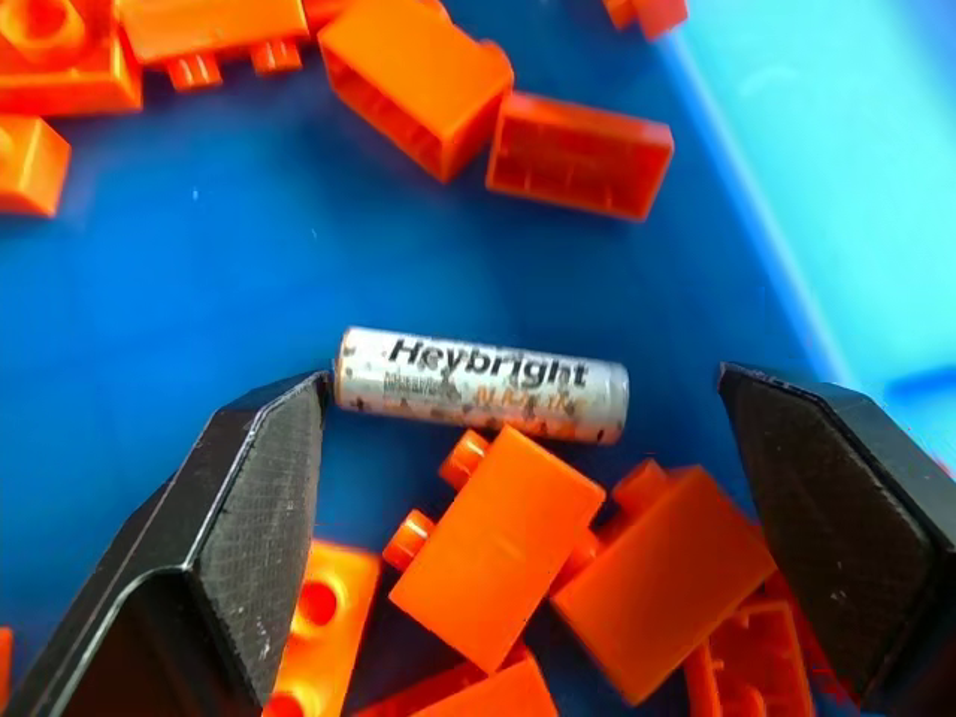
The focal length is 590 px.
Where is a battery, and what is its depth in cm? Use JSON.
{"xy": [390, 374], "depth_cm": 10.0}
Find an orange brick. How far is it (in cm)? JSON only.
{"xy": [678, 559], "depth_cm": 9.0}
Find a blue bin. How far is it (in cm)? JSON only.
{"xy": [241, 223], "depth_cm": 11.6}
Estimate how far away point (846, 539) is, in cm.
6.8
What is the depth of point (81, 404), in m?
0.105
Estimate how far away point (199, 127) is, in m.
0.120
